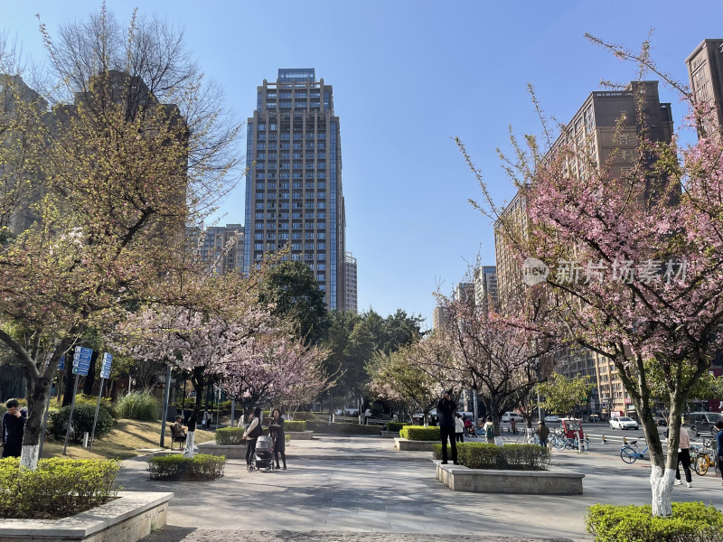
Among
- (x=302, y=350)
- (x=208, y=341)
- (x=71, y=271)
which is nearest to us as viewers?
(x=71, y=271)

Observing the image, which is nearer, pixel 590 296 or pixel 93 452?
pixel 590 296

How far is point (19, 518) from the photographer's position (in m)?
6.16

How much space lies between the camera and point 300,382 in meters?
34.1

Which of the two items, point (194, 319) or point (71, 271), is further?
point (194, 319)

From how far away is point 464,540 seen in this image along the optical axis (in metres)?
7.21

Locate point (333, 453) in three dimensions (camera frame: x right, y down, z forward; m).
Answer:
(-1.20, 7.92, 23.03)

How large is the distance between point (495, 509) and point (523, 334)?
11.8ft

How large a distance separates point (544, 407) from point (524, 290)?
71.8ft

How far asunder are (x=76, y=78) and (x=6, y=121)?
261 inches

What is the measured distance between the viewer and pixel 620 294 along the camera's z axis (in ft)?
23.7

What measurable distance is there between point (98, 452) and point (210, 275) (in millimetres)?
8402

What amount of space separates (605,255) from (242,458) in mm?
16363

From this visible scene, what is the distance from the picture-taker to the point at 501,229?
329 inches

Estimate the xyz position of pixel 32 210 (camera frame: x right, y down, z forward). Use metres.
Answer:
(-6.51, -1.21, 10.50)

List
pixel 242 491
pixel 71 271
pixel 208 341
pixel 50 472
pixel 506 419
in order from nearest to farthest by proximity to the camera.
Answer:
pixel 50 472
pixel 71 271
pixel 242 491
pixel 208 341
pixel 506 419

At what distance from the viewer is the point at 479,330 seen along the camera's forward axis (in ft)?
58.7

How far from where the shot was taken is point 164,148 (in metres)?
9.84

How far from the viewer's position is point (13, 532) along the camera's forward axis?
5.60m

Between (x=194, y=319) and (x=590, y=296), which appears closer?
(x=590, y=296)

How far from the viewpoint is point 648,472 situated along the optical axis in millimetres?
17797

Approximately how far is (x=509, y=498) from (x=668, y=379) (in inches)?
208

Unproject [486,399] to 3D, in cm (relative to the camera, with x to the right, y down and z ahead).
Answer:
(393, 404, 1662)
